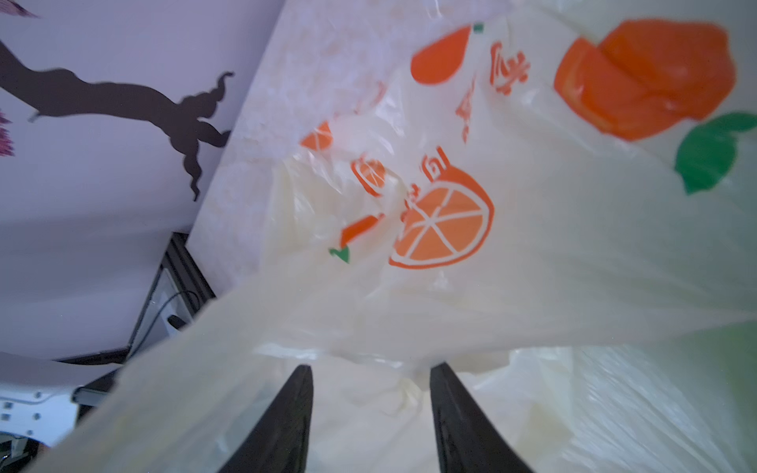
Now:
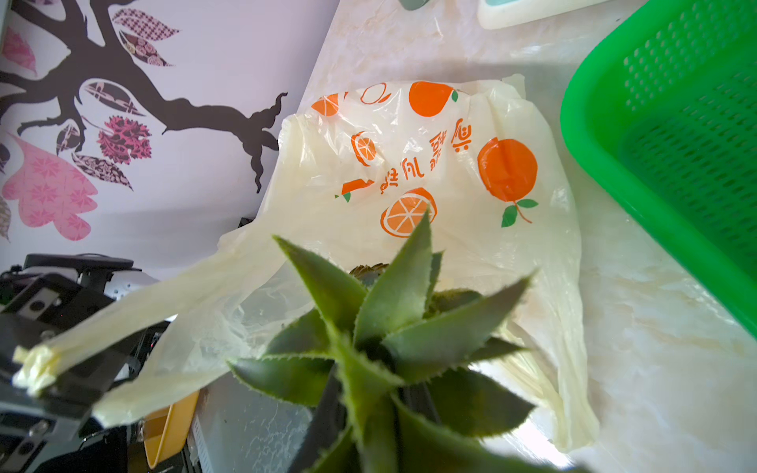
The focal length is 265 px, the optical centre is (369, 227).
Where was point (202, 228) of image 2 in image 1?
[114, 248]
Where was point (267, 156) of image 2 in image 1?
[208, 154]
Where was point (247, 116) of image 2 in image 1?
[176, 101]
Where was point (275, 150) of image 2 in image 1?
[218, 147]
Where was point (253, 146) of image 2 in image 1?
[186, 142]
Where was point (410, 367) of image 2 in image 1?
moved
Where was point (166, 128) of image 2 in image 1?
[36, 112]
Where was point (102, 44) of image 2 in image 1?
out of view
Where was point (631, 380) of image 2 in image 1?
out of view
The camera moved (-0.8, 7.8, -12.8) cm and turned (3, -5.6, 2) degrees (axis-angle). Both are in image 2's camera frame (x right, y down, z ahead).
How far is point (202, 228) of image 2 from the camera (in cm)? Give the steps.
In image 1: (114, 248)
Lens distortion: small
With the camera's turn undone = (114, 248) rotated by (-3, 5.6, -2) degrees = (159, 268)
Shift in x = 159 - 202 = -43 px
Pixels from centre = 159 - 369 = -210 px
Depth = (focal length * move right - pixels from centre * move ahead) / shift = (265 * (-0.8) - (-210) * (-12.8)) / (-43) = (-212 - 2688) / (-43) = -2900 / (-43) = 67.4 cm
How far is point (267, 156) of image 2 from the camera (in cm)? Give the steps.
In image 1: (208, 154)
Lens distortion: small
With the camera's turn undone = (208, 154) rotated by (-3, 5.6, -2) degrees = (241, 177)
Shift in x = 241 - 267 = -26 px
Pixels from centre = 241 - 369 = -128 px
Depth = (focal length * move right - pixels from centre * move ahead) / shift = (265 * (-0.8) - (-128) * (-12.8)) / (-26) = (-212 - 1638.4) / (-26) = -1850.4 / (-26) = 71.2 cm
